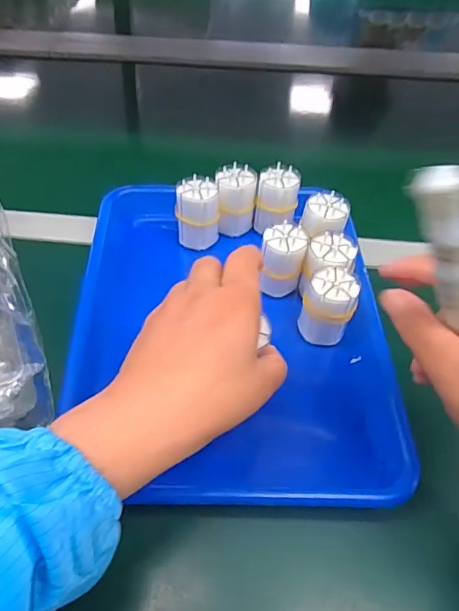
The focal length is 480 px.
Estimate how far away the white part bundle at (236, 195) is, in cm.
47.0
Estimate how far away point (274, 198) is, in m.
0.447
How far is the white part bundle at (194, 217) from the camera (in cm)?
45.8
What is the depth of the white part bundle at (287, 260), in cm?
42.3
